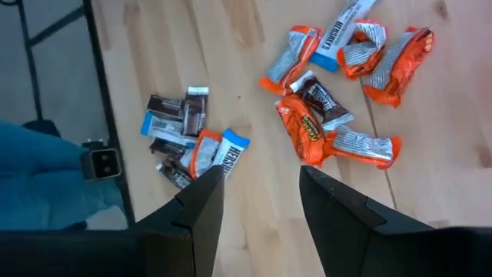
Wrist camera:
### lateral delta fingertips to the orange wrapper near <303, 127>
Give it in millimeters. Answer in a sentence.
Measured sideways from the fingers, the position of the orange wrapper near <303, 127> is 53 millimeters to the right.

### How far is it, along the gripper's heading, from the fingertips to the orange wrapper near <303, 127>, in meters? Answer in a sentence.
The along-axis distance from the fingertips to the orange wrapper near <303, 127> works out to 0.163 meters.

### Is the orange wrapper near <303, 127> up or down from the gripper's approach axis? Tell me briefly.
It's down.

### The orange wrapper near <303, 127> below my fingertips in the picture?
No.

